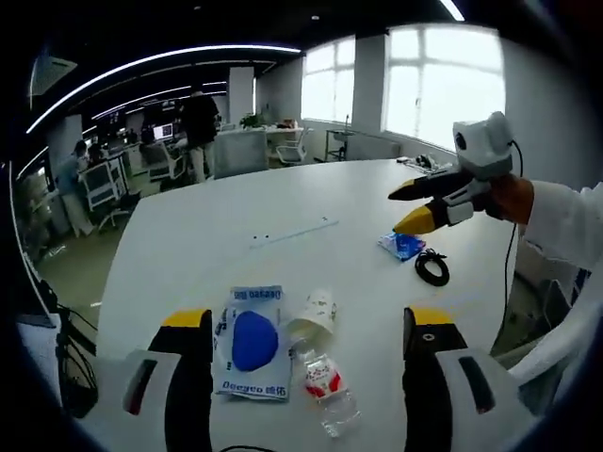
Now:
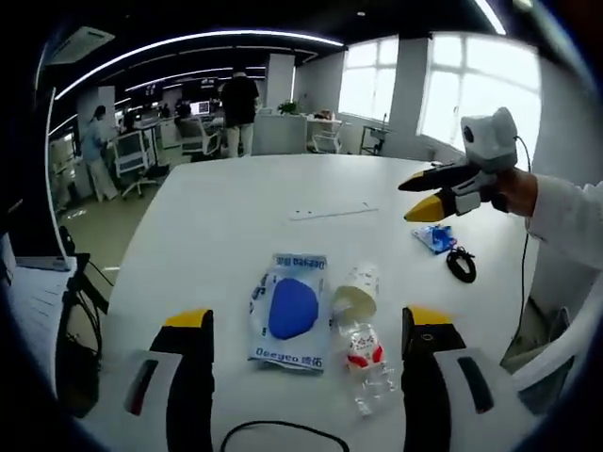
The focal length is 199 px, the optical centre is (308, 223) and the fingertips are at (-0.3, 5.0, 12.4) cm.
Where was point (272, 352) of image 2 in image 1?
[238, 385]
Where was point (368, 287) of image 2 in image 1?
[322, 316]
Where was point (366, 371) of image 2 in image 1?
[326, 399]
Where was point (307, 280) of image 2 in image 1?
[264, 311]
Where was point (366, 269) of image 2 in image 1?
[318, 297]
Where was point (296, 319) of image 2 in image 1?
[257, 351]
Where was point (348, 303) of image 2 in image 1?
[301, 335]
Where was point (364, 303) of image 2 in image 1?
[319, 332]
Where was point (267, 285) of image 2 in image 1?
[227, 320]
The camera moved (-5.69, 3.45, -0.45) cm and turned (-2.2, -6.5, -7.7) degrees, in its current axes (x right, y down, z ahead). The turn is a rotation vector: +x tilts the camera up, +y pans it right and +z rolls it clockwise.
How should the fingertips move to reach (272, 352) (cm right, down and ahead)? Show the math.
Same point in image 1: (238, 385)
Lens distortion: too large to triangulate
Depth by eye ≈ 22.5 cm
Right of the camera ≈ -4.8 cm
Down from the camera ≈ 17.4 cm
Offset = (right, down, depth) − fingertips = (-4.8, 17.4, 22.5) − (-0.3, 5.0, 12.4) = (-4.5, 12.4, 10.1) cm
Is that point where the fingertips would close? no
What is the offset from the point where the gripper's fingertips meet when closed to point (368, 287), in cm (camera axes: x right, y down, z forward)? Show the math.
Same point in image 1: (322, 316)
Lens distortion: too large to triangulate
Depth by eye ≈ 27.3 cm
Right of the camera ≈ 9.0 cm
Down from the camera ≈ 9.4 cm
Offset = (right, down, depth) − fingertips = (9.0, 9.4, 27.3) − (-0.3, 5.0, 12.4) = (9.3, 4.4, 14.9) cm
Is that point where the fingertips would close? no
